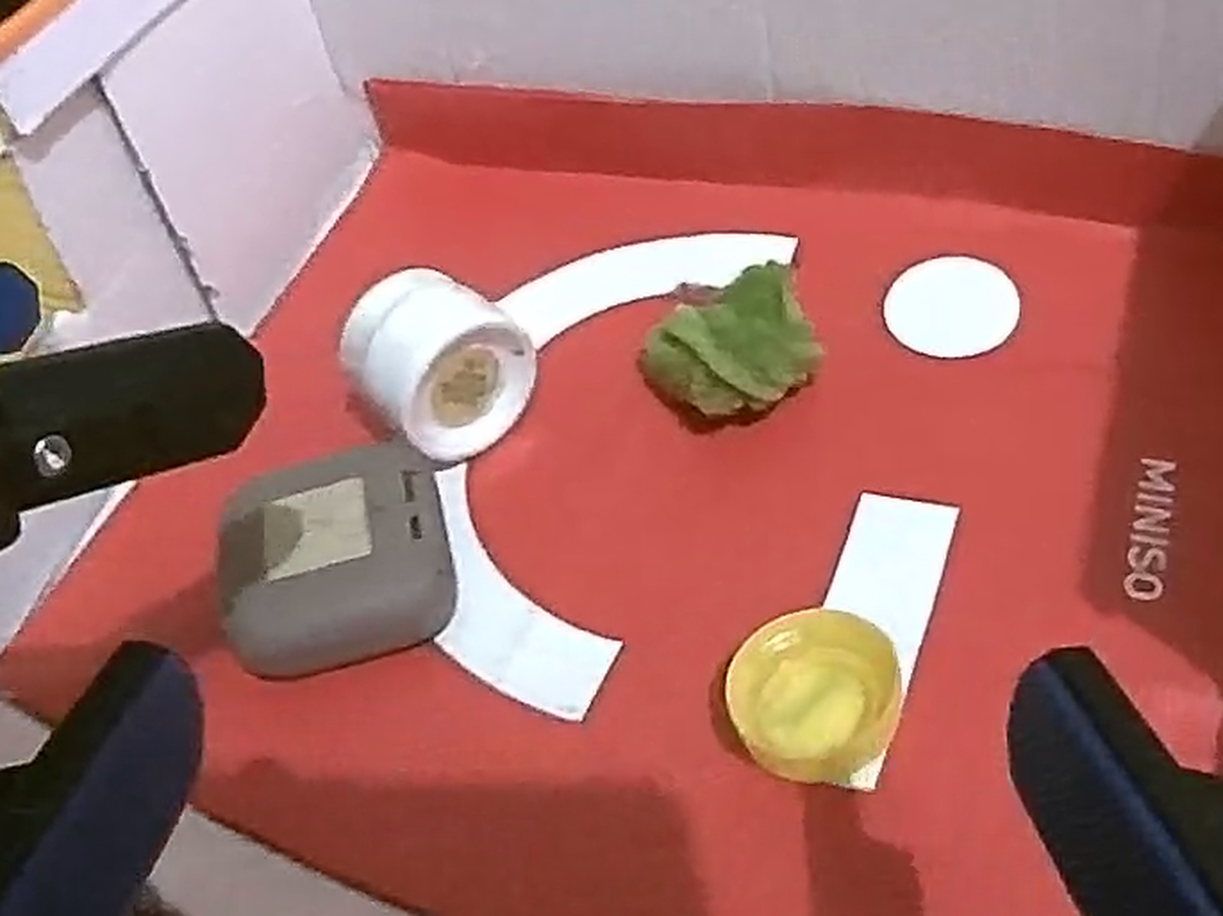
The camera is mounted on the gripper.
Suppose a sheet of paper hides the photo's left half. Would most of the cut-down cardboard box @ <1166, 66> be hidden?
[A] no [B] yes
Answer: A
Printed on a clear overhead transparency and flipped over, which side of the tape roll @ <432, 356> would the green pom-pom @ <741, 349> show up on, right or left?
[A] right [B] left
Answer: B
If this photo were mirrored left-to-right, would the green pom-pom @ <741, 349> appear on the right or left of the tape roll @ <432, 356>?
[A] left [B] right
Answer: A
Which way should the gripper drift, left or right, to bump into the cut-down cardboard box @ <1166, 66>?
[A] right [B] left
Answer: A
